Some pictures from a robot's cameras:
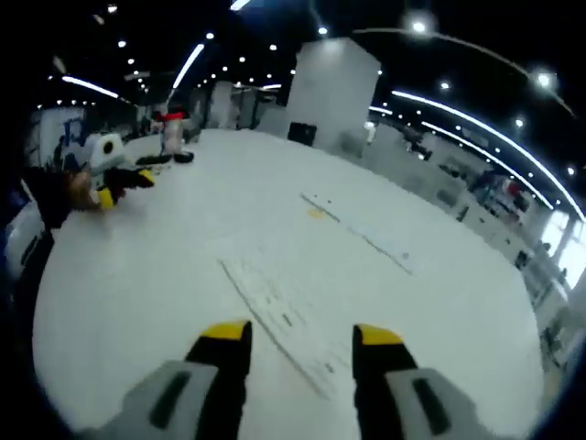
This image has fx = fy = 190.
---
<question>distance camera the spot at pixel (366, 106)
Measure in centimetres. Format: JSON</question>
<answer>{"answer_cm": 275.0}</answer>
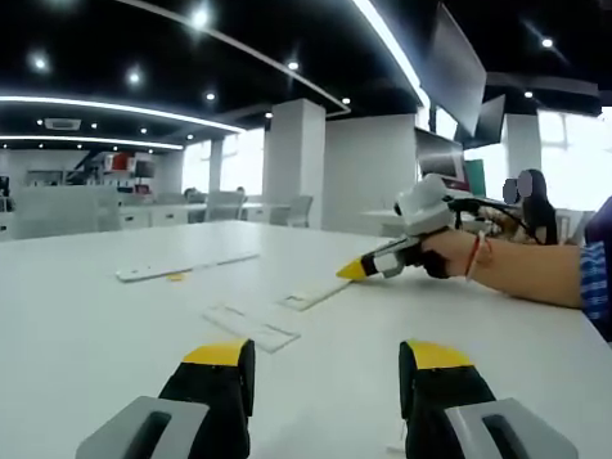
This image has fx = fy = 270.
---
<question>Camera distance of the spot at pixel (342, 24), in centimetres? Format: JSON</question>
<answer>{"answer_cm": 244.9}</answer>
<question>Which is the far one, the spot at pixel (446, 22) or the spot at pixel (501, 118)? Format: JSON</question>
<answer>{"answer": "spot at pixel (501, 118)"}</answer>
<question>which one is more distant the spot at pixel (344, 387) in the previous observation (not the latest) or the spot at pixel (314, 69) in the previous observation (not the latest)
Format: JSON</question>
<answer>{"answer": "spot at pixel (314, 69) in the previous observation (not the latest)"}</answer>
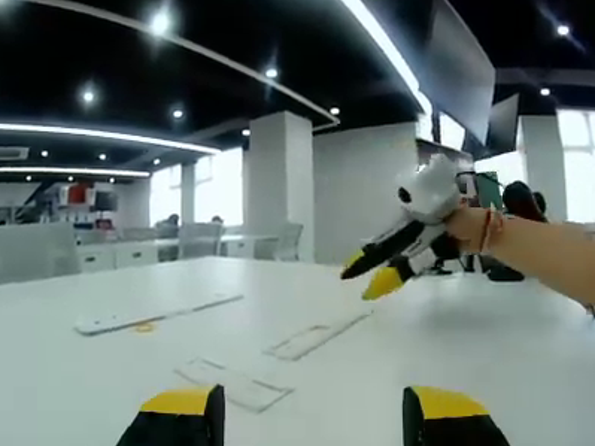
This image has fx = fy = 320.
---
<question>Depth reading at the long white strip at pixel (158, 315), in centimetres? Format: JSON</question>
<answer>{"answer_cm": 42.1}</answer>
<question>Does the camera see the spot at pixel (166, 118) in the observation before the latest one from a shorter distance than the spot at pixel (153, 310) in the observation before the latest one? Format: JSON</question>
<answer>{"answer": false}</answer>
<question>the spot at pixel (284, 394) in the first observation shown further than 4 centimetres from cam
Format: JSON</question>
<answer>{"answer": true}</answer>
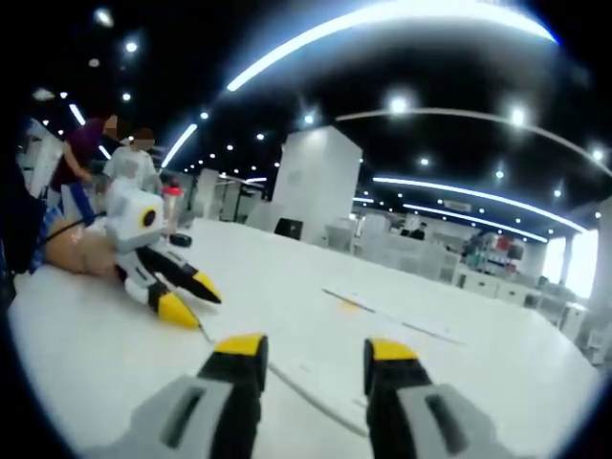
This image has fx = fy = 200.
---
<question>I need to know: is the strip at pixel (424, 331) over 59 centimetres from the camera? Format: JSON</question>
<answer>{"answer": false}</answer>
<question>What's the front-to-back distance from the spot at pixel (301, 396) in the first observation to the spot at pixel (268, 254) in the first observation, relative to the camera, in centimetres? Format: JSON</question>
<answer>{"answer_cm": 14.5}</answer>
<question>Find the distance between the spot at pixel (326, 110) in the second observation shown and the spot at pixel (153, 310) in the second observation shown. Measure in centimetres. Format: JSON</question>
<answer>{"answer_cm": 515.1}</answer>
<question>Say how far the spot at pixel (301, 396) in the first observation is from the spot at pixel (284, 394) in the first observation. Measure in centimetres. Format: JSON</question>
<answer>{"answer_cm": 1.3}</answer>
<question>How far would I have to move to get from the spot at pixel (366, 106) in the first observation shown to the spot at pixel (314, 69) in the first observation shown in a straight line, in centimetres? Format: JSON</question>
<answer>{"answer_cm": 114.5}</answer>
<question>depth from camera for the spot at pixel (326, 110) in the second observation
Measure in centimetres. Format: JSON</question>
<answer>{"answer_cm": 482.7}</answer>
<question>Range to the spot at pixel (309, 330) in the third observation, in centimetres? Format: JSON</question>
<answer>{"answer_cm": 36.3}</answer>
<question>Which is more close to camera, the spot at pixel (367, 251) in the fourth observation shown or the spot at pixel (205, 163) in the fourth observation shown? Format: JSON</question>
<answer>{"answer": "spot at pixel (367, 251) in the fourth observation shown"}</answer>
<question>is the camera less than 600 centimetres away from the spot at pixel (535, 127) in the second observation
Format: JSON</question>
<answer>{"answer": true}</answer>
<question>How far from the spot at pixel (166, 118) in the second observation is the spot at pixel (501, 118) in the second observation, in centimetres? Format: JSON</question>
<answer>{"answer_cm": 579.4}</answer>
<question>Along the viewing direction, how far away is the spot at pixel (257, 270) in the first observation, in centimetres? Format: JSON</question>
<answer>{"answer_cm": 22.3}</answer>
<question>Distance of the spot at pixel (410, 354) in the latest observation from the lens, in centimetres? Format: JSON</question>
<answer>{"answer_cm": 7.4}</answer>
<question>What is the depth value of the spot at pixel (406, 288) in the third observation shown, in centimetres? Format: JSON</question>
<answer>{"answer_cm": 56.8}</answer>
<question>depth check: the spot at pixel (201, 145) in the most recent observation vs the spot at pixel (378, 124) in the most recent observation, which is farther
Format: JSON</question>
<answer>{"answer": "spot at pixel (201, 145) in the most recent observation"}</answer>
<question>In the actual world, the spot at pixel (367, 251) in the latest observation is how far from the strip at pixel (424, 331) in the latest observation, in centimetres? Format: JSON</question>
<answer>{"answer_cm": 86.1}</answer>
